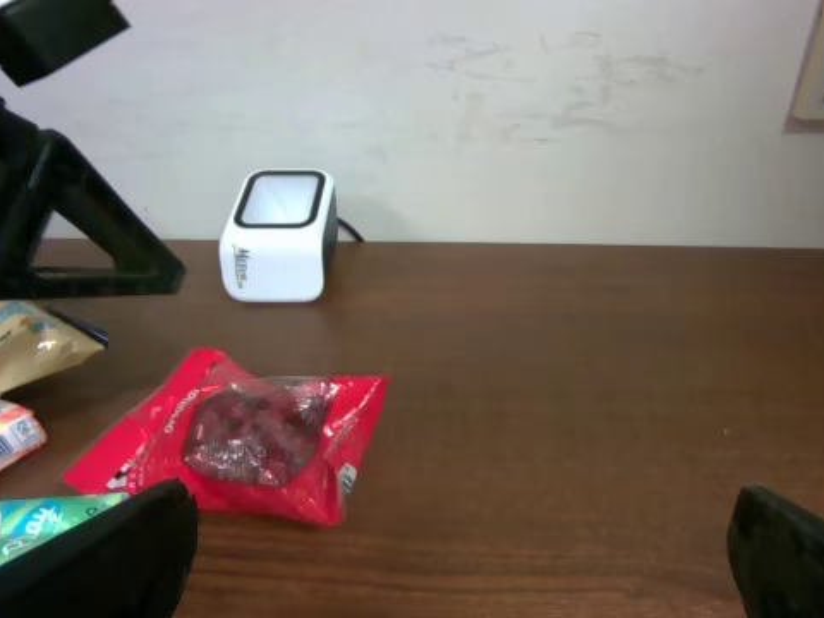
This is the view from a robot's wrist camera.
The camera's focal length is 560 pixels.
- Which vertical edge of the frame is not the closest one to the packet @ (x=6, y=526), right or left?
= right
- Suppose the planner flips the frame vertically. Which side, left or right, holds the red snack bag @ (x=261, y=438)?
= left
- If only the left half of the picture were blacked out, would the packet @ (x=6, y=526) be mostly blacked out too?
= yes
